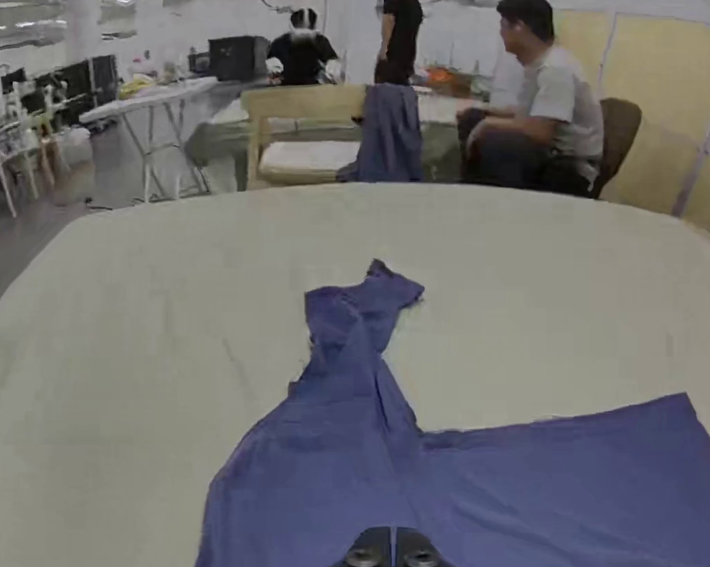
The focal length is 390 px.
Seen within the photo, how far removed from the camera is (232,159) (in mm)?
1905

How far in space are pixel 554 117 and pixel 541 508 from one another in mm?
1305

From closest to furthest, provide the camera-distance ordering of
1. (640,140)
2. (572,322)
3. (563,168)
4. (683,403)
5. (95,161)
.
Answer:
(683,403) < (572,322) < (563,168) < (640,140) < (95,161)

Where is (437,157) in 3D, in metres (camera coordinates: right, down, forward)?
(0.400, -0.654, 1.919)

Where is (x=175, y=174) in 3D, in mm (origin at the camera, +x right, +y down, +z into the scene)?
(-859, -548, 1745)

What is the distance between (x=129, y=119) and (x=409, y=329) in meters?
7.06

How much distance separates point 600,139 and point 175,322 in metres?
1.52

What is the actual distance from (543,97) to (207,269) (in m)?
1.26

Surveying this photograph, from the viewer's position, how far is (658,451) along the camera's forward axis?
1.086 feet

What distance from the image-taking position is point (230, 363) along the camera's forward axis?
0.45m

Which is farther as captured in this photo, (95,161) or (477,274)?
(95,161)

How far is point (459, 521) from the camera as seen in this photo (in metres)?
0.29

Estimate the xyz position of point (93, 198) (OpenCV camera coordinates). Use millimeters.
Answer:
(-1950, -711, 2529)

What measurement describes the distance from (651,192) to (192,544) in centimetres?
228.9

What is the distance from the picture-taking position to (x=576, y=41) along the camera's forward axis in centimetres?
217.9

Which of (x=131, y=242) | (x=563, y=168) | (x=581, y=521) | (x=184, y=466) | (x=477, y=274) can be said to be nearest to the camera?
(x=581, y=521)

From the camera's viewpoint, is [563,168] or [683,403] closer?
[683,403]

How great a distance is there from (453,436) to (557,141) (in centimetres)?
124.9

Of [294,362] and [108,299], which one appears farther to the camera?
[108,299]

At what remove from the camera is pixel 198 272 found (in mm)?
623

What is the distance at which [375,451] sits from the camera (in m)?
0.35

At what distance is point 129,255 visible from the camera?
0.69 meters

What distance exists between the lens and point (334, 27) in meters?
5.47
